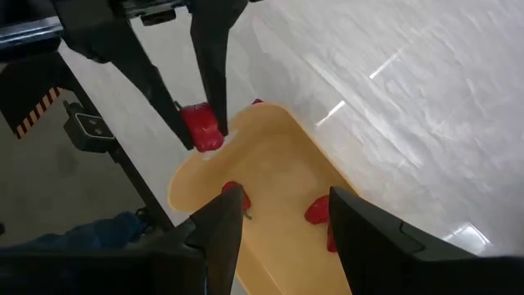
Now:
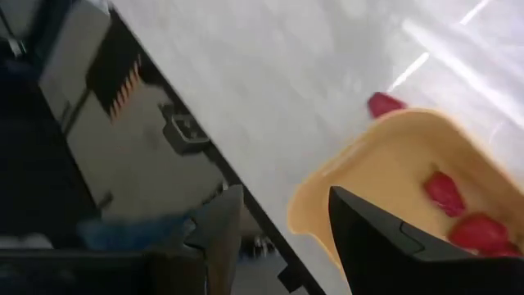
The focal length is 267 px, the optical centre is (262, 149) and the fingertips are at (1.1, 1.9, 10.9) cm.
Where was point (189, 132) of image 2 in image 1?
[93, 128]
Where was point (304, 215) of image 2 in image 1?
[186, 197]
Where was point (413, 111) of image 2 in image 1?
[270, 105]
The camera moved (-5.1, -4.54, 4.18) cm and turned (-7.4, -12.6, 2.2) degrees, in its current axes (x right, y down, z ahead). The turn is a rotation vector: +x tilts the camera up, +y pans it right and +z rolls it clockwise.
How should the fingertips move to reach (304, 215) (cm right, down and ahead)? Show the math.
In image 1: (186, 197)
Lens distortion: small
Without the rotation = (186, 197) rotated by (7.4, 12.6, -2.2) degrees = (249, 162)
Disparity in x = 249 - 304 = -55 px
Pixels from centre = 249 - 262 = -13 px
Depth = (focal length × move right - pixels from centre × move ahead) / disparity = (267 × (-5.1) - (-13) × 4.18) / (-55) = (-1361.7 - (-54.34)) / (-55) = -1307.36 / (-55) = 23.8 cm
Right of the camera = (x - centre x) × depth / focal length = (304 - 262) × 23.8 / 267 = 3.7 cm
Down from the camera = (y - centre y) × depth / focal length = (215 - 149) × 23.8 / 267 = 5.9 cm
Offset = (right, down, depth) - fingertips = (3.7, 5.9, 23.8) - (1.1, 1.9, 10.9) = (2.6, 4.0, 12.9) cm
Would the fingertips close on that exact spot? no
